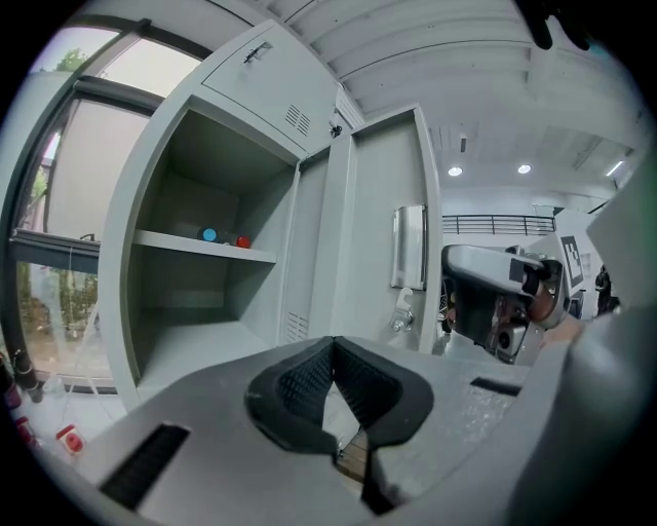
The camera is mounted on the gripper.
**Question:** Find the distance between pixel (x=362, y=360) and pixel (x=458, y=306).
A: 3.9 cm
B: 7.1 cm
C: 12.8 cm
**Answer:** C

**Question:** Distance from camera: which is greater, pixel (x=362, y=360) or pixel (x=451, y=261)?
A: pixel (x=362, y=360)
B: pixel (x=451, y=261)
**Answer:** B

**Question:** Which is farther away in this picture, pixel (x=196, y=324) or pixel (x=464, y=277)?
A: pixel (x=464, y=277)
B: pixel (x=196, y=324)
**Answer:** B

**Question:** What's the range from the camera to pixel (x=458, y=306)?
A: 42.0 cm
B: 13.1 cm
C: 19.3 cm
D: 28.5 cm
**Answer:** B

**Question:** How far from the camera would you say pixel (x=273, y=247) is?
A: 34.9 cm
B: 56.7 cm
**Answer:** A

**Question:** Camera distance of pixel (x=231, y=159)?
A: 30.9 cm
B: 9.1 cm
C: 16.8 cm
**Answer:** A

**Question:** Compute the norm of the vector from pixel (x=231, y=159) to pixel (x=464, y=277).
A: 77.5 cm
B: 49.2 cm
**Answer:** B

